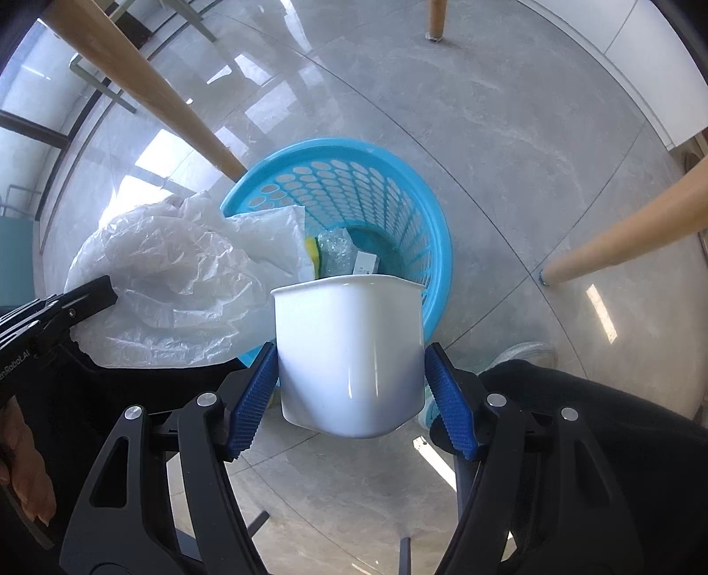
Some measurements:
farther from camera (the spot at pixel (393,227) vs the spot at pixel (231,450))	The spot at pixel (393,227)
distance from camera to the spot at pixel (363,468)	491 millimeters
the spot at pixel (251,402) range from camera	79 millimeters
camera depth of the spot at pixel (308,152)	279 millimeters
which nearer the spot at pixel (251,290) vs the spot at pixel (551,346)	The spot at pixel (251,290)
